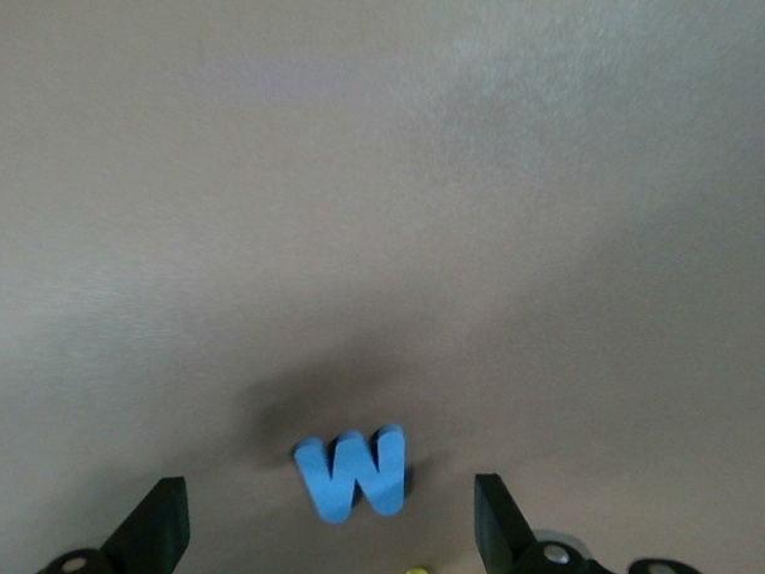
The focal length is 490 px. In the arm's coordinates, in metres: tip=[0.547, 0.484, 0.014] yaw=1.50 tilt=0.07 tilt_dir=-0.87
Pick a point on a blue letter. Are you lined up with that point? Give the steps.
Blue letter: pixel (381, 482)
Spot straight below the gripper: (335, 463)
Offset right in the picture ≈ 0.017 m
Offset up in the picture ≈ -0.008 m
Picture right, in the arm's axes = (cos(yaw), sin(yaw)) = (cos(1.50), sin(1.50)) = (0.071, 0.997)
Picture up, in the arm's axes = (-sin(yaw), cos(yaw)) = (-0.997, 0.071)
Move = offset right × picture right + offset up × picture up = 0.017 × (0.071, 0.997) + (-0.008) × (-0.997, 0.071) = (0.009, 0.016) m
Goal = tip + move = (0.547, 0.484) + (0.009, 0.016) = (0.556, 0.500) m
Length of the move = √(0.009² + 0.016²) = 0.018 m
Lined up (within 0.02 m)? 0.018 < 0.02, so yes
